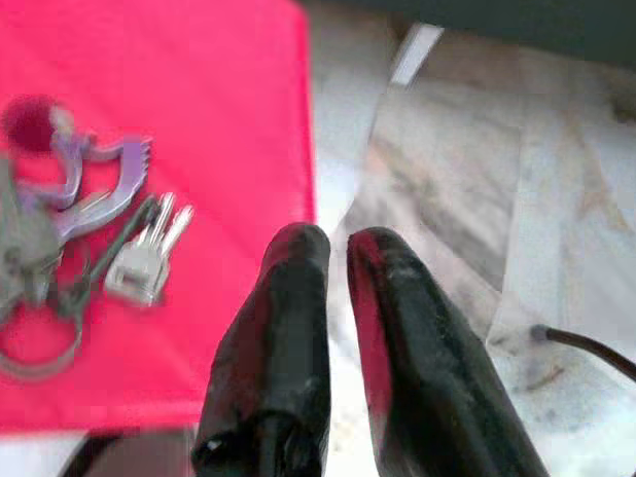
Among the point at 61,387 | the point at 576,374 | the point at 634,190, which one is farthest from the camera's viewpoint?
the point at 634,190

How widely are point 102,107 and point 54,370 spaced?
4.94 inches

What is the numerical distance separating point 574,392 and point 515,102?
0.575m

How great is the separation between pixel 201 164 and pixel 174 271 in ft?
0.186

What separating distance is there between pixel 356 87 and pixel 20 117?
0.689m

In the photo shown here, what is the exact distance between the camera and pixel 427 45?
2.407ft

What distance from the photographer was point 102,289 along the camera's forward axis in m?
0.177

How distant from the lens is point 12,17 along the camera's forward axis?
21.2cm

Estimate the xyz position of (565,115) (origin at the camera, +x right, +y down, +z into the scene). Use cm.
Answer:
(53.4, -26.5, 88.9)

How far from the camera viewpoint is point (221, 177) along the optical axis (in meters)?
0.211

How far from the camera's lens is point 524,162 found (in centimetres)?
83.0

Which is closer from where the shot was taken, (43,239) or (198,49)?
(43,239)

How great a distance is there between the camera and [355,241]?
0.308 feet

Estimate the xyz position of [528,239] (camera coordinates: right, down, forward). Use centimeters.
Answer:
(39.8, 0.1, 78.2)

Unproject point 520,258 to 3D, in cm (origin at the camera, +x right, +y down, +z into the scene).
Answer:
(37.3, 3.7, 76.4)

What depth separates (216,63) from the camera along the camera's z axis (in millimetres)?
234

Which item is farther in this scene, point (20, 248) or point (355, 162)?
point (355, 162)

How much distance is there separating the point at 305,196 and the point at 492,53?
87.0cm

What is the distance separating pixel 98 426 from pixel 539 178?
0.873 metres

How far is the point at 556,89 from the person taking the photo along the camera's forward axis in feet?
2.970

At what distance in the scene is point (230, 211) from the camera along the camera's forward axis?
0.677ft

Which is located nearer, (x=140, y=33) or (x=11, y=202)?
(x=11, y=202)

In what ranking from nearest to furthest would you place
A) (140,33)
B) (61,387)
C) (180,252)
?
(61,387) < (180,252) < (140,33)
